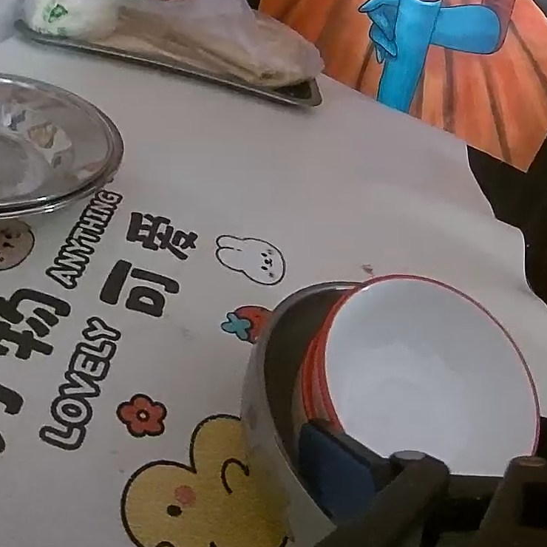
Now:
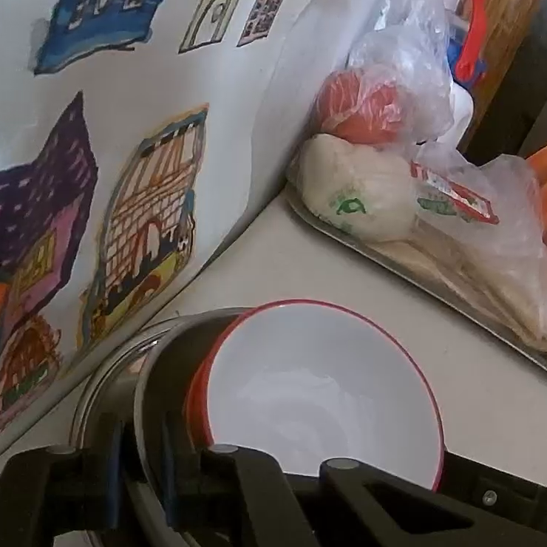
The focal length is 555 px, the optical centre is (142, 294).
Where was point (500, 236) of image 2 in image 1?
[199, 7]
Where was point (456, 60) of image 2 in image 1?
out of view
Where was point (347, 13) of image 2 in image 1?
out of view
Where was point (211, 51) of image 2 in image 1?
out of view
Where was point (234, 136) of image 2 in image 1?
out of view
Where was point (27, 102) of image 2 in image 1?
out of view
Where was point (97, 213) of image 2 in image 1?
out of view
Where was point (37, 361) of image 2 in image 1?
out of view
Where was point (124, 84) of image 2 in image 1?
out of view
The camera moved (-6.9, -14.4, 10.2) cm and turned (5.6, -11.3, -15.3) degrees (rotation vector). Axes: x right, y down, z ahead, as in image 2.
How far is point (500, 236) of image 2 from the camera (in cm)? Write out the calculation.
In image 1: (199, 7)
Lens distortion: too large to triangulate
Estimated depth ~ 36.5 cm
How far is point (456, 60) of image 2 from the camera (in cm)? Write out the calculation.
In image 1: out of view, so can't triangulate
Estimated depth ~ 38.9 cm
